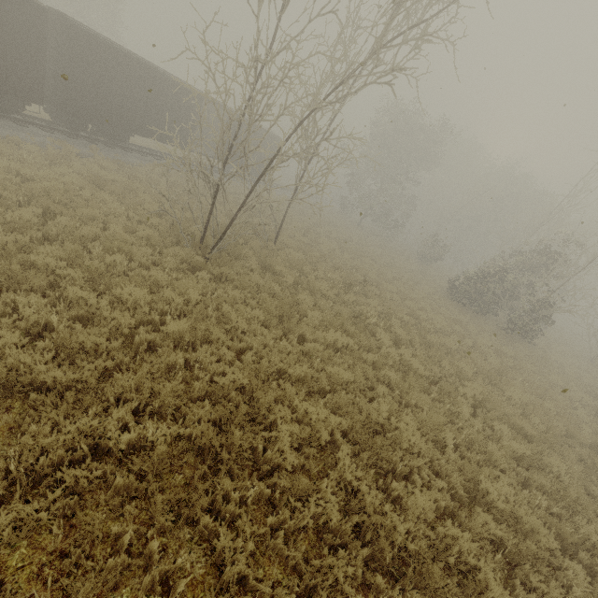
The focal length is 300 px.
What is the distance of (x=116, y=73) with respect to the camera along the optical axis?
50.2ft

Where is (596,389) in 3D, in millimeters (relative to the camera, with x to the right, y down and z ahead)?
(15591, 4724, 15664)

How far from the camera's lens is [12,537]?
2.97m

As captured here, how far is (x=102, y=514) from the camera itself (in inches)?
138

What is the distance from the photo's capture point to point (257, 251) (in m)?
12.8

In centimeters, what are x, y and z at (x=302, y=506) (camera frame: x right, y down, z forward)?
(5, 306, 439)

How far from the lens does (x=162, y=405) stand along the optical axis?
4.85 m

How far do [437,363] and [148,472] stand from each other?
31.7ft

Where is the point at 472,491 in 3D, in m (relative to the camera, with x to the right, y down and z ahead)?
(3.48, 3.88, 6.01)

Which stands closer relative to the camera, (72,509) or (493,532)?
(72,509)

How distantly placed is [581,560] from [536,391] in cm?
758

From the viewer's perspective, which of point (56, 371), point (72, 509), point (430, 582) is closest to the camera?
point (72, 509)

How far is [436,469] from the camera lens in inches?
243

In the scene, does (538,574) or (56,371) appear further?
(538,574)

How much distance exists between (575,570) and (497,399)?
15.6 feet

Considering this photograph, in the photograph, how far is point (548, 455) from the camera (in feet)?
26.9

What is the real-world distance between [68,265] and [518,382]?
603 inches

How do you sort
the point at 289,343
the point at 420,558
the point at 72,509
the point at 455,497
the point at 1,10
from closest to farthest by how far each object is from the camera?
the point at 72,509, the point at 420,558, the point at 455,497, the point at 289,343, the point at 1,10

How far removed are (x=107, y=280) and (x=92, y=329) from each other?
6.17 feet

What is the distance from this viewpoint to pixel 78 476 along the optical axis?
342 centimetres

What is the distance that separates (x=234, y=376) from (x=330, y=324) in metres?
4.66

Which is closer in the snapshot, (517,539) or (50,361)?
(50,361)

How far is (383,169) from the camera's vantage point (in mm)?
32156
